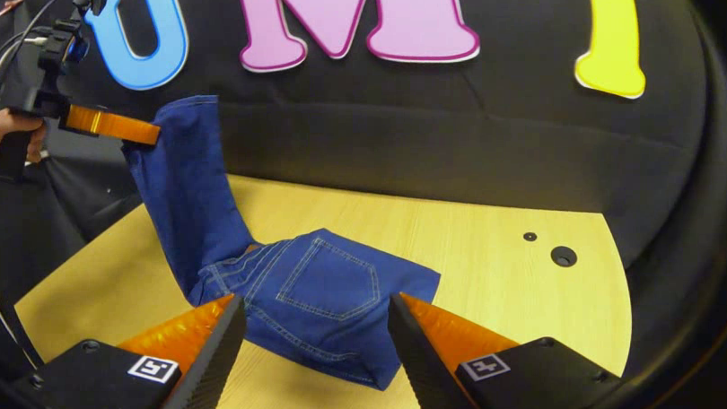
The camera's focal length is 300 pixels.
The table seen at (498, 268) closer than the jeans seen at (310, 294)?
no

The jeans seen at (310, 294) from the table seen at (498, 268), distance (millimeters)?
296 millimeters

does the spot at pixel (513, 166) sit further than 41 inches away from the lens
no

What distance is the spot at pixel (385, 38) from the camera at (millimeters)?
332 millimeters

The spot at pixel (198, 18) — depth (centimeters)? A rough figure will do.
35 centimeters

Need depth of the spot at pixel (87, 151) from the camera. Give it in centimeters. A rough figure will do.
64 centimeters

